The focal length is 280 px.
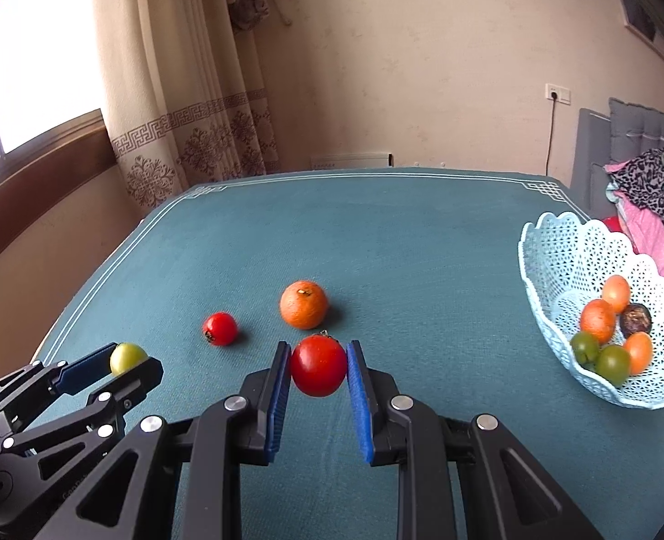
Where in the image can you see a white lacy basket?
(564, 250)

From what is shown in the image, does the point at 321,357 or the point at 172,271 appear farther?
the point at 172,271

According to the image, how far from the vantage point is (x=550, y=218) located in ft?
0.697

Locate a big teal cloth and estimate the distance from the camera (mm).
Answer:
[411,231], 318 mm

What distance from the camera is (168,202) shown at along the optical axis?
0.480m

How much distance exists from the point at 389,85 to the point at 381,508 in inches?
56.98

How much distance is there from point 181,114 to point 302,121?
803 millimetres

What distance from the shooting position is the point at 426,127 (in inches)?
47.90

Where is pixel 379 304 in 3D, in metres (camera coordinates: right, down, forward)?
(0.041, 0.029, 0.242)

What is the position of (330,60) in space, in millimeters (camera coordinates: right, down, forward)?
(5, -998, 1073)

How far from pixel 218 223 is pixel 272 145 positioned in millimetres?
1112

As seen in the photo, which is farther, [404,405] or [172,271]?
[172,271]

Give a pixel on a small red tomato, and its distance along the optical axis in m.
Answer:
[220,329], 0.214 m

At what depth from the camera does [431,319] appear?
221 millimetres

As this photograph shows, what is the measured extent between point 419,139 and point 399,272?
1250 millimetres

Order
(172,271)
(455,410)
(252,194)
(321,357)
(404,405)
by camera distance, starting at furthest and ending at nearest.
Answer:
(252,194) > (172,271) > (455,410) > (321,357) > (404,405)

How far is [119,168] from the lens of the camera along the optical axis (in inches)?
20.78

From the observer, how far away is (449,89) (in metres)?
1.070

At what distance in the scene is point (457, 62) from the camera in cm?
97.0

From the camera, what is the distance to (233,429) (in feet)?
0.218
